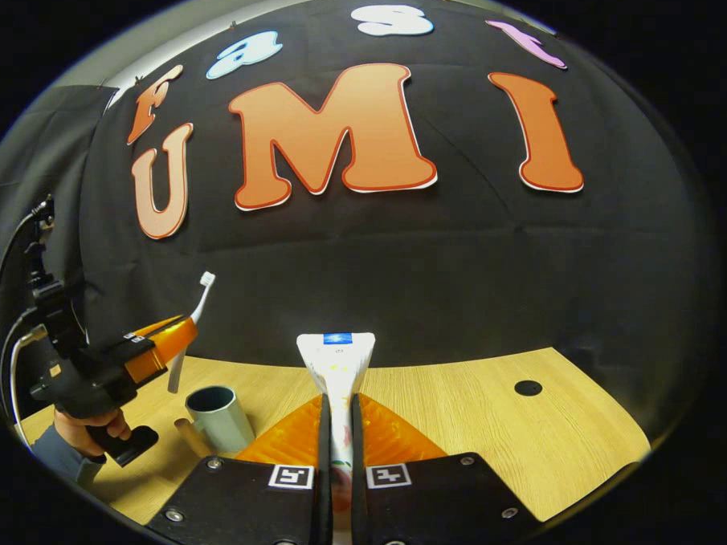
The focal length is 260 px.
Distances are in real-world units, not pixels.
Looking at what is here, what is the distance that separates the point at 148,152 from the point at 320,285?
643mm

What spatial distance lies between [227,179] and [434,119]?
0.393m

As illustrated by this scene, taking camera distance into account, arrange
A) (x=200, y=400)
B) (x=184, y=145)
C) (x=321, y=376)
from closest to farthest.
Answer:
(x=321, y=376)
(x=200, y=400)
(x=184, y=145)

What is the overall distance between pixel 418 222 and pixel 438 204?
46 mm

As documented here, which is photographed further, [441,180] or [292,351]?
[292,351]

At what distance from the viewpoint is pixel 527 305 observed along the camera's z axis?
401mm

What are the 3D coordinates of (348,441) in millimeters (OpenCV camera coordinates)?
(-4, 84, 90)

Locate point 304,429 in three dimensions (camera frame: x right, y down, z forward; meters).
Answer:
(-0.024, 0.079, 0.092)

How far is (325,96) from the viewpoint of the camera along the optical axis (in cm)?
35.1

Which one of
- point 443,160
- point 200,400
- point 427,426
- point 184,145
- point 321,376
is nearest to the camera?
point 321,376

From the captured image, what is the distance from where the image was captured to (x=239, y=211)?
430mm

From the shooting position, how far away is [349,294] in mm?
442

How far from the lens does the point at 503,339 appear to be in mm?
431

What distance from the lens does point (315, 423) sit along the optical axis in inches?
3.89

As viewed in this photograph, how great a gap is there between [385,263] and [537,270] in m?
0.272

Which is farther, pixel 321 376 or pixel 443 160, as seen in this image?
pixel 443 160

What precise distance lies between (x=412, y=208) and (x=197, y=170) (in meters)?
0.445

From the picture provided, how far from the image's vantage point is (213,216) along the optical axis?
1.449 ft

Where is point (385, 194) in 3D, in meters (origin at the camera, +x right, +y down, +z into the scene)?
(0.036, -0.137, 0.384)

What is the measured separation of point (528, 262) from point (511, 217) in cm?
9.3

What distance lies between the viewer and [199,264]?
18.64 inches

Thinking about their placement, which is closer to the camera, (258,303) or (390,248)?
(390,248)

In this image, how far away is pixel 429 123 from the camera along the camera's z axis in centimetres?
33.8
